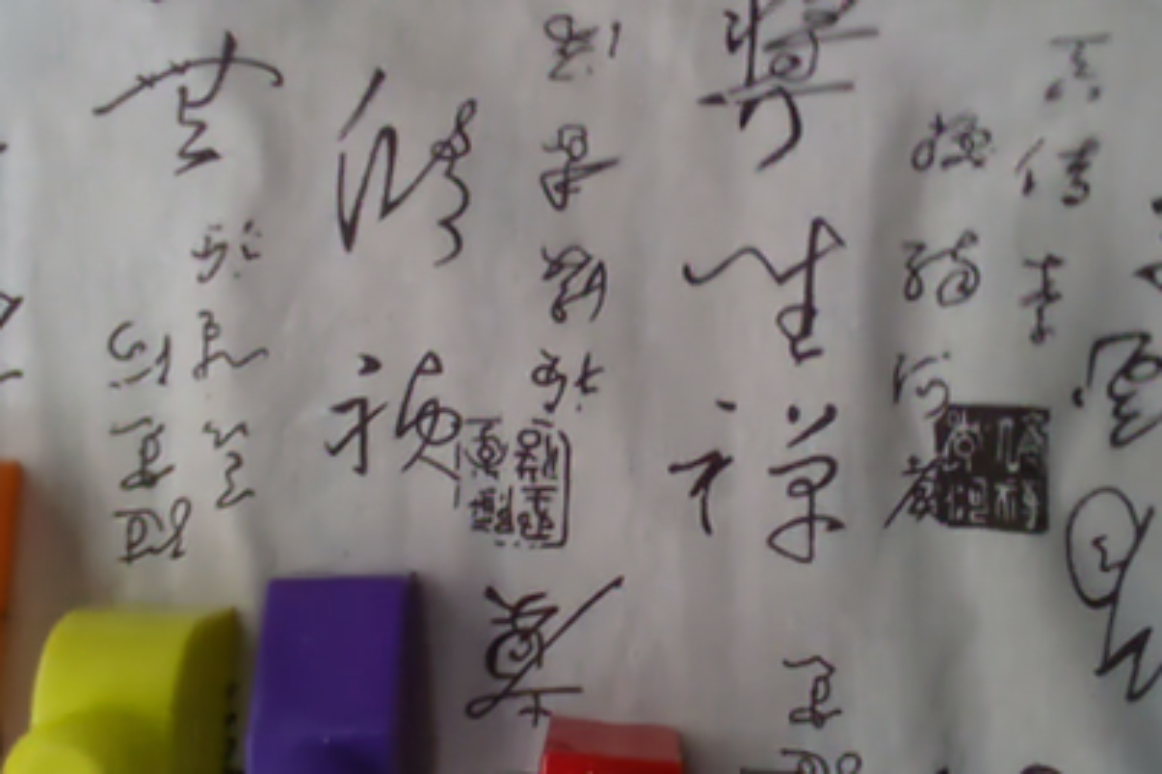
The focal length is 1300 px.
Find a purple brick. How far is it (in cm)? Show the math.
Pixel: (330, 720)
Endpoints: (248, 725), (404, 732)
Size in the image = √((404 − 248)² + (732 − 725)²) = 156 px
Real size ≈ 3.3 cm
Distance from the camera = focal length × real size ÷ size in the image = 1300 × 3.3 ÷ 156 = 27.5 cm
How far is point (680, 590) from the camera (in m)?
0.321
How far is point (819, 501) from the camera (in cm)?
32.1
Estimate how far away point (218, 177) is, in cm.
32.1
